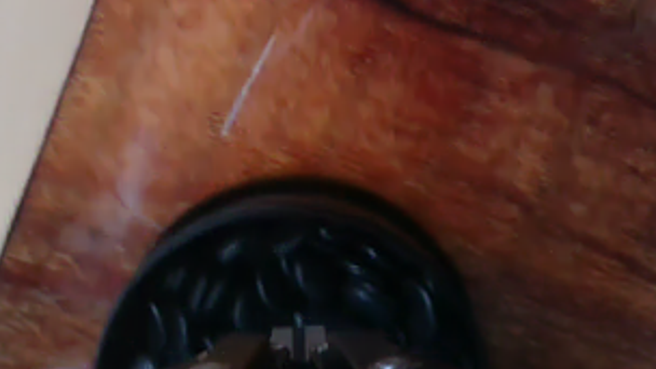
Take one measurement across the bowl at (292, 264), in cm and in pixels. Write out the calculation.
Physical span: about 10.9 cm
Opposite edges: (127, 288), (455, 271)
Span in pixels = sqrt((455 - 127)^2 + (288 - 271)^2) = 328 px
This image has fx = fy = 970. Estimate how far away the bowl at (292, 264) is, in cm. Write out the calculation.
Depth = focal length * physical span / span in pixels = 970 * 10.9 / 328 = 32.2 cm
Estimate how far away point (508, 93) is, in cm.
35.7
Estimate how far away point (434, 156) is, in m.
0.361
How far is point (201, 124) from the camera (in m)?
0.363
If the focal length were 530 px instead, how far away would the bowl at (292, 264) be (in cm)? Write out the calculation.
Depth = focal length * physical span / span in pixels = 530 * 10.9 / 328 = 17.6 cm
